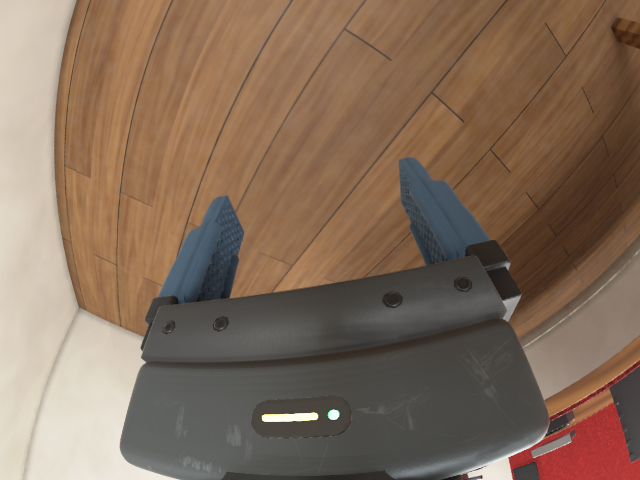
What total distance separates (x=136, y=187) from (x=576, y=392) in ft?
4.234

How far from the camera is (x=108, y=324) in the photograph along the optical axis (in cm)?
136.7

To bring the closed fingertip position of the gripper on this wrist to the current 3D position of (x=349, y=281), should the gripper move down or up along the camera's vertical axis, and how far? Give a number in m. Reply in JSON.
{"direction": "down", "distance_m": 0.034}

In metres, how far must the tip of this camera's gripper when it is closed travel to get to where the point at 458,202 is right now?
0.078

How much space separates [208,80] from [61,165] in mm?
691

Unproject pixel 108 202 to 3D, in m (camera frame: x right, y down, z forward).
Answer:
(-0.780, -0.138, 0.803)

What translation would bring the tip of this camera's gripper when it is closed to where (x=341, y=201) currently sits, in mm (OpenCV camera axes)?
(69, -96, 697)

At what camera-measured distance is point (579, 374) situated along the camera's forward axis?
3.781ft

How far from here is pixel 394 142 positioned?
71.8 centimetres

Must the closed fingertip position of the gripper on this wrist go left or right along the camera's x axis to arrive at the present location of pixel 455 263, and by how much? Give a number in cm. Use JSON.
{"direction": "right", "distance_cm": 3.7}

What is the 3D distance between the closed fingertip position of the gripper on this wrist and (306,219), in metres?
0.743

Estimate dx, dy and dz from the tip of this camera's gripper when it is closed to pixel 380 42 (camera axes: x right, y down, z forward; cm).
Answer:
(14.8, -45.1, 38.3)

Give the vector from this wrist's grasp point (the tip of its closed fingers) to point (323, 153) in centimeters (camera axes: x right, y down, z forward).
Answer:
(1.2, -21.6, 58.8)

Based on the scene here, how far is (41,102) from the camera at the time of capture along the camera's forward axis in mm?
450

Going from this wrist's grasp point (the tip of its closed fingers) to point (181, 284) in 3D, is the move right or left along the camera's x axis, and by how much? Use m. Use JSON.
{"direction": "left", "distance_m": 0.051}

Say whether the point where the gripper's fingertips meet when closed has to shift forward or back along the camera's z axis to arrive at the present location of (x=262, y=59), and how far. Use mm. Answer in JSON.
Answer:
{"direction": "forward", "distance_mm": 408}

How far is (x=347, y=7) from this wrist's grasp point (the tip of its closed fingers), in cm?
61.1

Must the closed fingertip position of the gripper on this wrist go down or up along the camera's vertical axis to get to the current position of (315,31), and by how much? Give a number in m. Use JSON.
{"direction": "up", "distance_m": 0.464}

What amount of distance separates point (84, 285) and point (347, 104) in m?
1.590

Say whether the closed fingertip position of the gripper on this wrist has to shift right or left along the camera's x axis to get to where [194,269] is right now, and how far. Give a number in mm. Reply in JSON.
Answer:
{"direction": "left", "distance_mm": 48}
